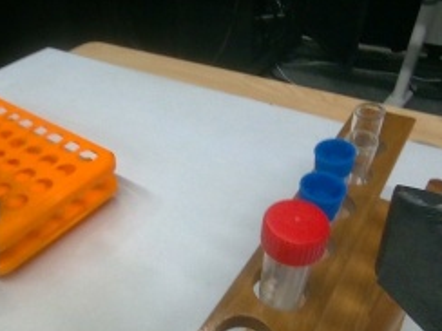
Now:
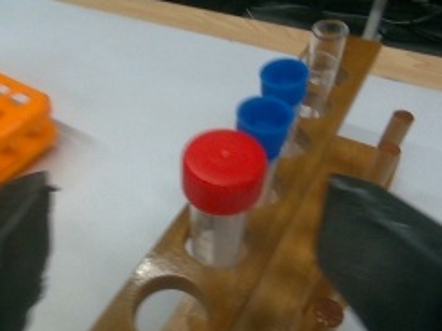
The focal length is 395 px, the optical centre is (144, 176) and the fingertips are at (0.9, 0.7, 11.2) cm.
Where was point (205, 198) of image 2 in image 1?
[281, 252]
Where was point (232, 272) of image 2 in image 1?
[295, 315]
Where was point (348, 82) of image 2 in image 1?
[387, 152]
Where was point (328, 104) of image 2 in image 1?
[370, 172]
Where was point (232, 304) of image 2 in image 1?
out of view
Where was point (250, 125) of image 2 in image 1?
[312, 196]
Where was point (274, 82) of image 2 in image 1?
[326, 158]
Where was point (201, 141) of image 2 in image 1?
[278, 209]
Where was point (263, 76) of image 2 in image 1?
[316, 153]
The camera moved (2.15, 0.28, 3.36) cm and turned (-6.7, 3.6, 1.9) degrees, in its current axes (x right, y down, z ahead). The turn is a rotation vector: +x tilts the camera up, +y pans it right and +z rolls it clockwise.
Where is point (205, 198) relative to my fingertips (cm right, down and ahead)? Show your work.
Same point in image 1: (281, 252)
Lens distortion: small
Corrected for the turn = (281, 252) rotated by (6.7, -3.6, -1.9) degrees = (254, 200)
Disparity in x = 254 - 205 = 49 px
Pixels from centre = 254 - 144 = 110 px
Depth = (focal length * move right - pixels from centre * move ahead) / disparity = (395 * 2.15 - 110 * 3.36) / 49 = (849.25 - 369.6) / 49 = 479.65 / 49 = 9.8 cm
Right of the camera = (x - centre x) * depth / focal length = (205 - 144) * 9.8 / 395 = 1.5 cm
Down from the camera = (y - centre y) * depth / focal length = (198 - 176) * 9.8 / 395 = 0.5 cm
From the fingertips = (right, down, depth) - fingertips = (1.5, 0.5, 9.8) - (0.9, 0.7, 11.2) = (0.6, -0.2, -1.4) cm
Would closing now pinch that exact spot? yes
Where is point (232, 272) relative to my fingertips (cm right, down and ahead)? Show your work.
Same point in image 1: (295, 315)
Lens distortion: small
Corrected for the turn = (295, 315) rotated by (6.7, -3.6, -1.9) degrees = (266, 258)
Disparity in x = 266 - 232 = 34 px
Pixels from centre = 266 - 144 = 122 px
Depth = (focal length * move right - pixels from centre * move ahead) / disparity = (395 * 2.15 - 122 * 3.36) / 34 = (849.25 - 409.92) / 34 = 439.33 / 34 = 12.9 cm
Right of the camera = (x - centre x) * depth / focal length = (232 - 144) * 12.9 / 395 = 2.9 cm
Down from the camera = (y - centre y) * depth / focal length = (272 - 176) * 12.9 / 395 = 3.1 cm
From the fingertips = (right, down, depth) - fingertips = (2.9, 3.1, 12.9) - (0.9, 0.7, 11.2) = (2.0, 2.4, 1.7) cm
Would closing now pinch that exact spot? no
